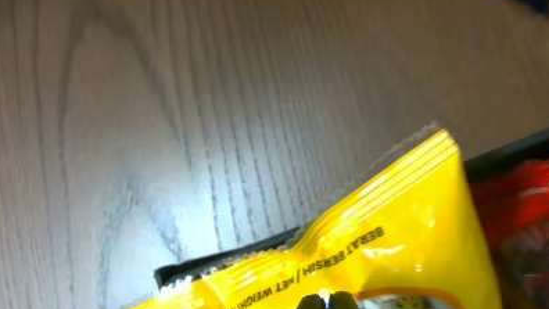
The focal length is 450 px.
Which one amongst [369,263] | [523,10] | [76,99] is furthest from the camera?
[76,99]

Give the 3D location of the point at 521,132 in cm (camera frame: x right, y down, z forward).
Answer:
(11.0, -1.0, 18.9)

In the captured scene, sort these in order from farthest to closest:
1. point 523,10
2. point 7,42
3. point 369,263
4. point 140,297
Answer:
1. point 7,42
2. point 140,297
3. point 523,10
4. point 369,263

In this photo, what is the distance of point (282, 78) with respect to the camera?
0.749ft

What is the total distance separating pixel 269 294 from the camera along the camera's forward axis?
0.13m

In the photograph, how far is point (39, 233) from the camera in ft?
0.87

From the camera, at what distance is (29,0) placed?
28.6 centimetres

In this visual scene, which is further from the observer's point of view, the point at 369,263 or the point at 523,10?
the point at 523,10

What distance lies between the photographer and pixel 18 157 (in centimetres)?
27.5

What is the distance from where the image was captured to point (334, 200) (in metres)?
0.21

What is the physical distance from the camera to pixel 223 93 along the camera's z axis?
237 millimetres

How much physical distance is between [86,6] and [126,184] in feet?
0.35

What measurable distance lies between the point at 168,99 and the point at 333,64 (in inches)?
3.57

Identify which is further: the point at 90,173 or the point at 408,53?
the point at 90,173

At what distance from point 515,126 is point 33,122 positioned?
25.9 cm

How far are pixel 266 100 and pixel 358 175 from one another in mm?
60

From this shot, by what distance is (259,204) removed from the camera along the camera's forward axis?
0.736 feet

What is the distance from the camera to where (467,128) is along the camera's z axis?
0.20m

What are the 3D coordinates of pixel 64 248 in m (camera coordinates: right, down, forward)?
(-0.114, 0.052, 0.258)

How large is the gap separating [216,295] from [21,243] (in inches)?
7.22

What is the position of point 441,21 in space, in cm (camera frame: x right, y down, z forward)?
(7.9, -6.3, 20.6)

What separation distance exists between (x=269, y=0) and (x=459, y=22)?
9.6cm

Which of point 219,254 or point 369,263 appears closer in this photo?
point 369,263
